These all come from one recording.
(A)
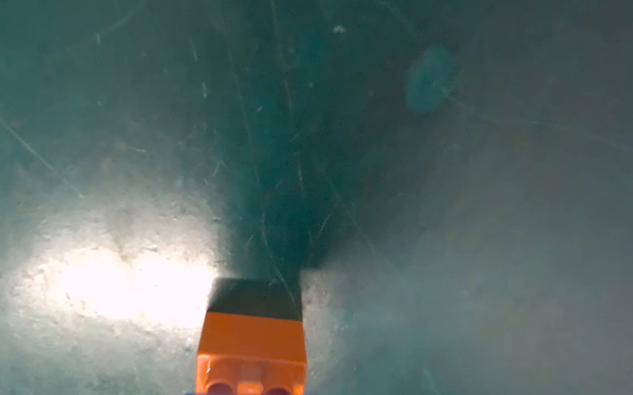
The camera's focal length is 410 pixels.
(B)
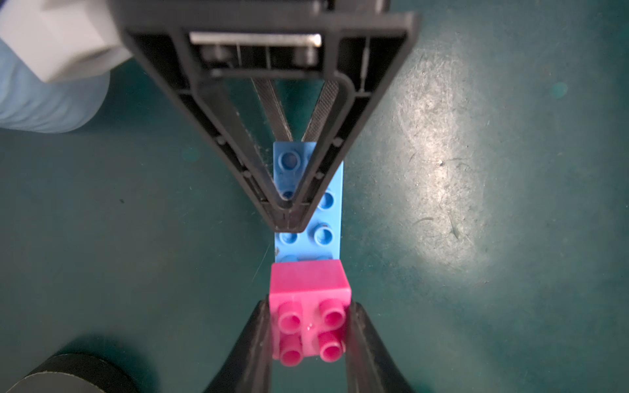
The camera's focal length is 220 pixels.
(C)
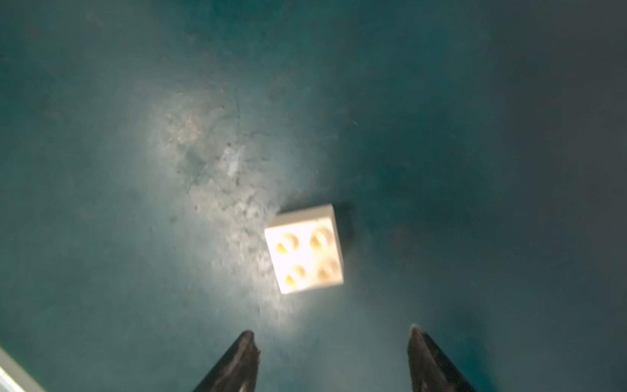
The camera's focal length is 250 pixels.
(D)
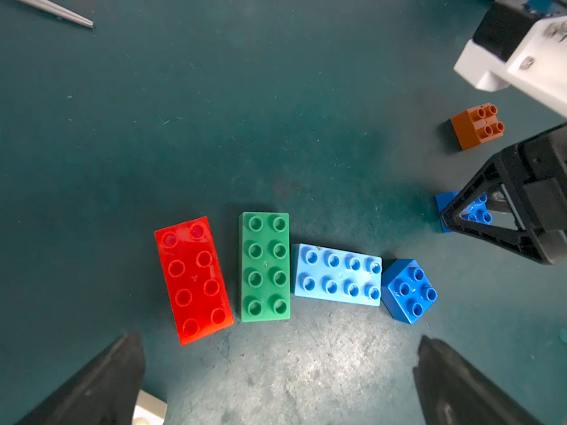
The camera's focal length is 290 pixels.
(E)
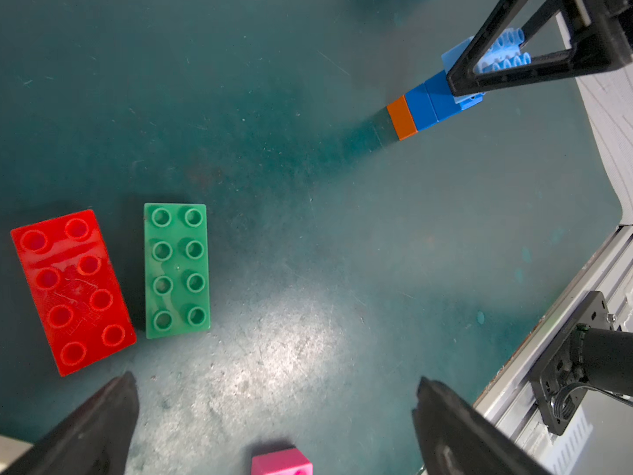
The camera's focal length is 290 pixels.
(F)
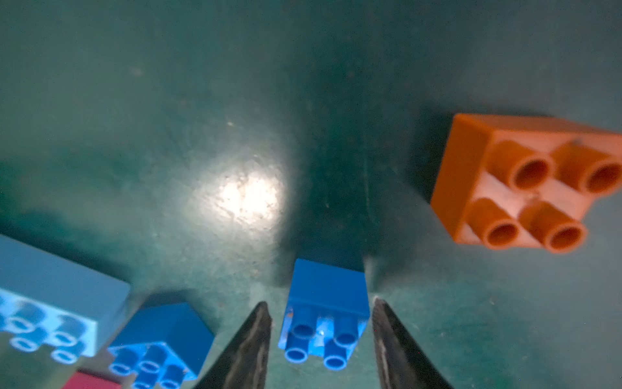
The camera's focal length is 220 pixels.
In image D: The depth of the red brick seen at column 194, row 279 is 17 centimetres.
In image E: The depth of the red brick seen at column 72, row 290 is 12 centimetres.
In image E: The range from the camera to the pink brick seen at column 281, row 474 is 16 centimetres.
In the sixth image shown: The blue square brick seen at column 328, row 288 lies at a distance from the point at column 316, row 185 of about 4 centimetres.
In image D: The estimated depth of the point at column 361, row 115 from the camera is 24 centimetres.
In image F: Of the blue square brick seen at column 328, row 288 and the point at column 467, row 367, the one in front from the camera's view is the blue square brick seen at column 328, row 288.
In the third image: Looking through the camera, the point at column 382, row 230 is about 14 centimetres away.
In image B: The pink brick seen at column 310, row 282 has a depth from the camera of 9 centimetres.
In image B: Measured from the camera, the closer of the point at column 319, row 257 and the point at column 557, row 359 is the point at column 319, row 257.
